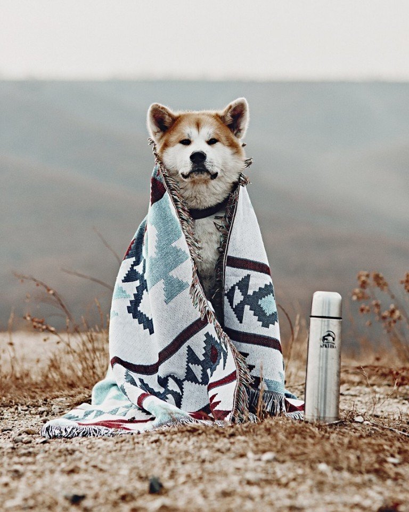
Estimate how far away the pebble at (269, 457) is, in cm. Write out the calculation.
Endpoints: (260, 458), (275, 456)
Actual span: about 6.5 cm
Apparent span = sqrt((275 - 260)^2 + (458 - 456)^2) = 15 px
Focal length: about 550 px
Distance from the camera = focal length * actual span / apparent span = 550 * 6.5 / 15 = 238.3 cm
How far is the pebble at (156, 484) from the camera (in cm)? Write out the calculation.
Endpoints: (155, 476), (155, 494)
Actual span: about 6.6 cm
Apparent span = 494 - 476 = 18 px
Distance from the camera = focal length * actual span / apparent span = 550 * 6.6 / 18 = 201.7 cm
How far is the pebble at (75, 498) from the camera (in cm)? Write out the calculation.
Endpoints: (64, 496), (86, 496)
Actual span: about 8.0 cm
Apparent span = 86 - 64 = 22 px
Distance from the camera = focal length * actual span / apparent span = 550 * 8.0 / 22 = 200.0 cm
